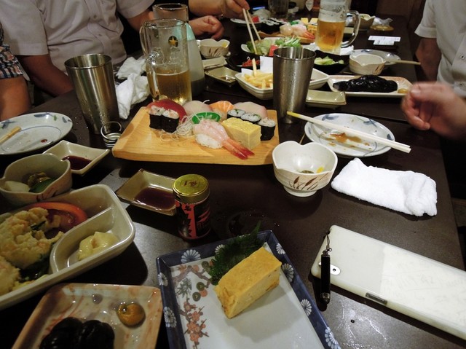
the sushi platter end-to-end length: 24.8 centimeters
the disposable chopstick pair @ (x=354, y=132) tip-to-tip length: 19.7 centimeters
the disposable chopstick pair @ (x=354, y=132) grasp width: 0.8 centimeters
